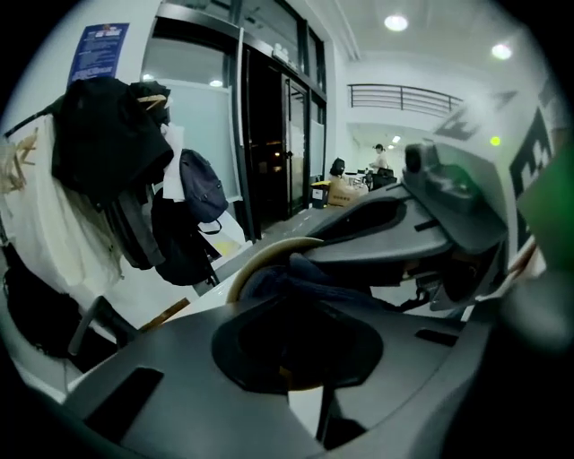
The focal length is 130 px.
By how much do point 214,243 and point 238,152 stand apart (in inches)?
41.56

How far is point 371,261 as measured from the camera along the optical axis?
6.2cm

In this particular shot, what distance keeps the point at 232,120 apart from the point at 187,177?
110.4cm

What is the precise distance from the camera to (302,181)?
2624 millimetres

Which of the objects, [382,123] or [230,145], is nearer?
[230,145]

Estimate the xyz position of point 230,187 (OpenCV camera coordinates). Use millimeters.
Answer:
(-665, -440, 1419)

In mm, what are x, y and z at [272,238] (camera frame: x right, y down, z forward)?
(-264, 163, 1972)

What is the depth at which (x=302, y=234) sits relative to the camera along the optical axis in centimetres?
208.0

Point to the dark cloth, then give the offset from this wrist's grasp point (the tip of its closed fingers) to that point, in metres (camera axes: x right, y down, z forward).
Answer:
(303, 276), offset (0.000, -0.023, -0.030)

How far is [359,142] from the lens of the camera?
3.799 m

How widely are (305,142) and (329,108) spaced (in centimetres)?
132.2

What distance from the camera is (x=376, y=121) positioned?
9.456 ft

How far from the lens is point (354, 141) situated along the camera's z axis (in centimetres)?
385.3

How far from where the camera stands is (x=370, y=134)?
11.384ft

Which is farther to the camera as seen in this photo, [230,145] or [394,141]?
[394,141]

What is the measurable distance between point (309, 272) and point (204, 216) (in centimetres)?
65.7

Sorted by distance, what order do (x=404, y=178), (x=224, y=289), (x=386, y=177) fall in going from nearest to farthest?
(x=404, y=178), (x=224, y=289), (x=386, y=177)

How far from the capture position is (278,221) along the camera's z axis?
7.901 feet
